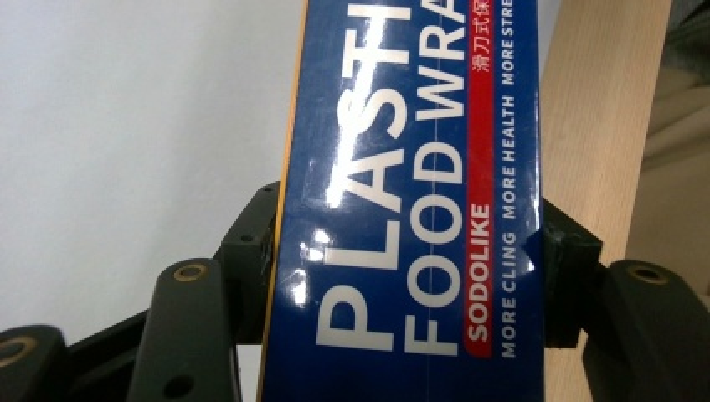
Query: Find the real distance, not the image one, between the point at 370,258 and the point at 478,24. Answer in a sentence.
Result: The vector from the point at 370,258 to the point at 478,24 has a length of 5.1 centimeters.
Query: Figure out whether the point at 272,39 or the point at 399,300 is nearer the camera. Answer in a sentence.
Result: Between the point at 399,300 and the point at 272,39, the lens is nearest to the point at 399,300.
Query: How far from the camera would you say the point at 478,24 is? Answer in a sentence.
Result: Looking through the camera, the point at 478,24 is about 7.2 centimeters away.
Query: need distance the point at 91,195 to the point at 91,285
Answer in a sentence.
Result: Taking depth into account, the point at 91,195 and the point at 91,285 are 3.9 centimeters apart.
